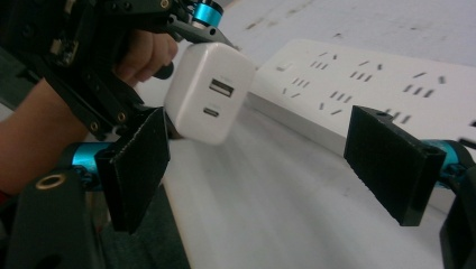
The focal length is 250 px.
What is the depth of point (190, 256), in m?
0.19
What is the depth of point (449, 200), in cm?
11.5
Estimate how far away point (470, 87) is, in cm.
14.7
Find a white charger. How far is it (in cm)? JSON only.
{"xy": [216, 71], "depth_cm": 11.2}
